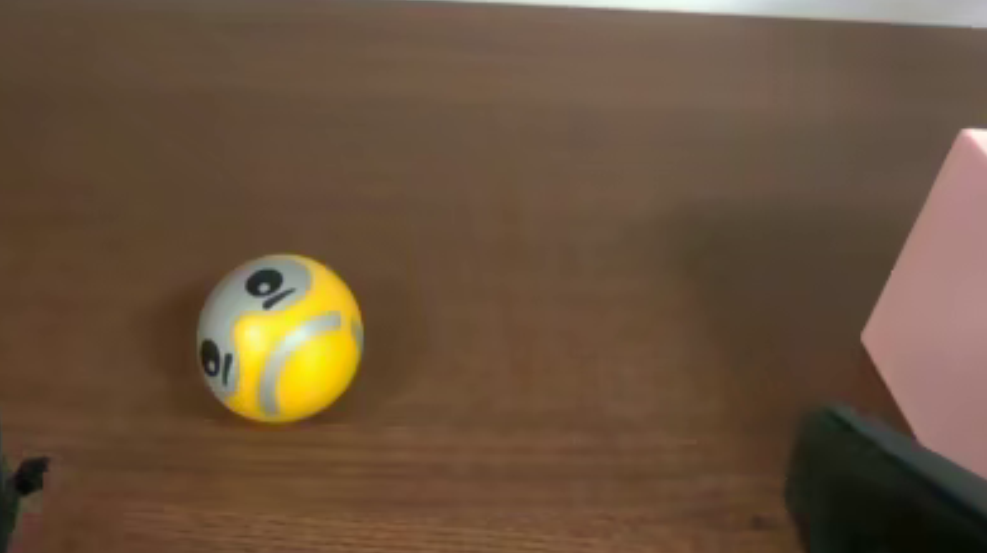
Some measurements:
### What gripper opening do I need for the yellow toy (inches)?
2.2in

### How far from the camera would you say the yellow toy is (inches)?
10.6in

